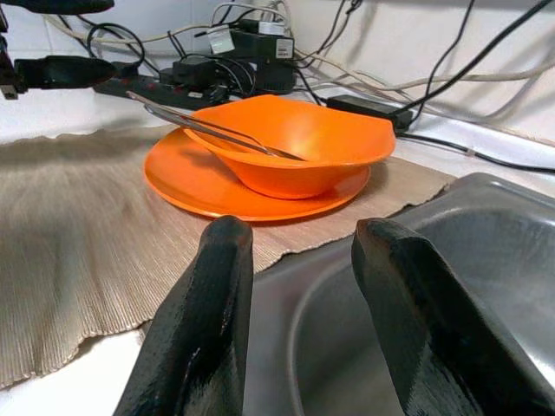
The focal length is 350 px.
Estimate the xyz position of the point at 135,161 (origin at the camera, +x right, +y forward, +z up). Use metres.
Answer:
(-0.153, 0.375, 0.044)

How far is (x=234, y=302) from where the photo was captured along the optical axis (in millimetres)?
65

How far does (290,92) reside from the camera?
73.7cm

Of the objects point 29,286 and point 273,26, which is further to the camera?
point 273,26

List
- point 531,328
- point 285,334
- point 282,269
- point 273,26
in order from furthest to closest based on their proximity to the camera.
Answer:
point 273,26, point 531,328, point 282,269, point 285,334

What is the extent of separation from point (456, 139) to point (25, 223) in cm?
52.4

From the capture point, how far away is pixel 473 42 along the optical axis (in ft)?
1.509

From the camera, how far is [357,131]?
0.365 m

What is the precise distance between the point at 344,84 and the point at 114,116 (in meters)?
0.404

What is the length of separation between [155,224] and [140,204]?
0.118ft

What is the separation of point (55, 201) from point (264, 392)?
241 millimetres

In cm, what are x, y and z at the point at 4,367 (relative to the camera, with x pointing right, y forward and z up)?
(-12.8, 16.4, -7.8)

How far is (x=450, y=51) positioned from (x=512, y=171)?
0.187 meters

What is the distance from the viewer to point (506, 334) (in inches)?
2.37

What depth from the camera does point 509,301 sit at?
378mm

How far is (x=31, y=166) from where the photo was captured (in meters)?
0.351

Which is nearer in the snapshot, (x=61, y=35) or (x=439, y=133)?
(x=439, y=133)

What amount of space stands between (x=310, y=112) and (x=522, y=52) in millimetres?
275

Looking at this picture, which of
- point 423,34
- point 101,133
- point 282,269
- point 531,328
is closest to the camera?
point 282,269

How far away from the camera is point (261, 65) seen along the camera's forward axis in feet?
2.211

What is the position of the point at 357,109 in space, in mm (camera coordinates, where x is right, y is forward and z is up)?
(131, 563, 150)

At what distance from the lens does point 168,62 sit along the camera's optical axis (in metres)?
0.792

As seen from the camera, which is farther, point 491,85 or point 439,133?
point 439,133
